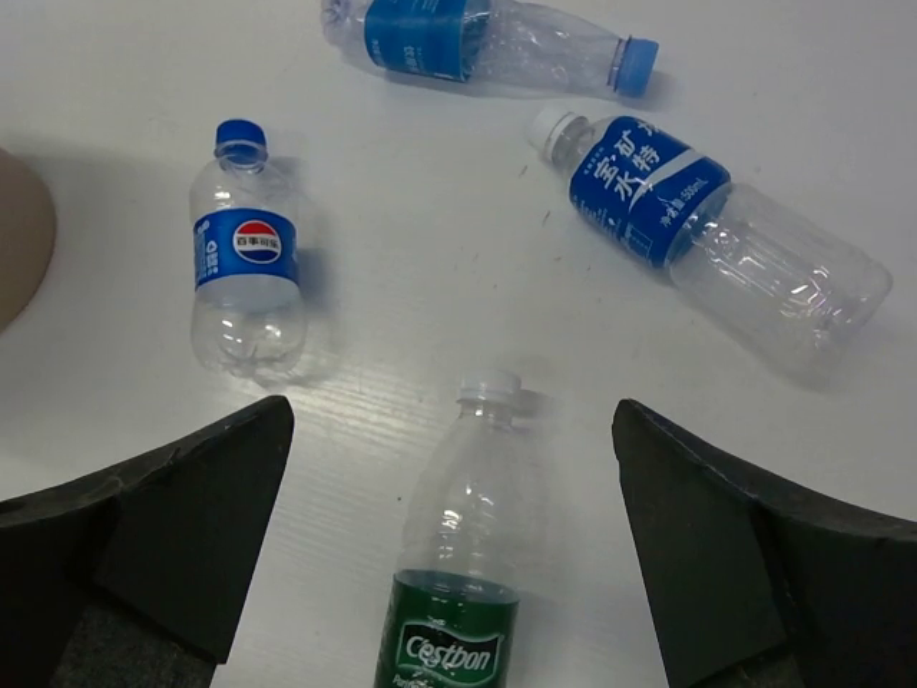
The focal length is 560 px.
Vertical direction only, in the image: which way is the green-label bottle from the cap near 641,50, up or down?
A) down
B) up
A
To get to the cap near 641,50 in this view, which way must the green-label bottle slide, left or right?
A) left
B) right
B
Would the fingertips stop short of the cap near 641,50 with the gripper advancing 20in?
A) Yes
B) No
B
